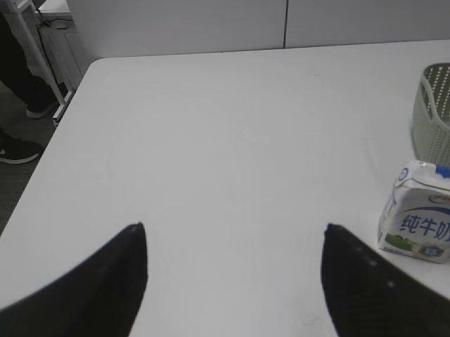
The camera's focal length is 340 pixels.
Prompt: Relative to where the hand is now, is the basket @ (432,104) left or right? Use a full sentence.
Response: Relative to the gripper, the basket is on the right.

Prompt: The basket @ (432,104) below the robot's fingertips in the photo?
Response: No.

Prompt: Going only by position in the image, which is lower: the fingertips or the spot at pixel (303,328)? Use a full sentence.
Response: In the image, the spot at pixel (303,328) appears lower than the fingertips.

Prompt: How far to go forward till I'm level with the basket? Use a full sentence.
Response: The approach-axis offset between the TCP and the basket is 30.8 cm.

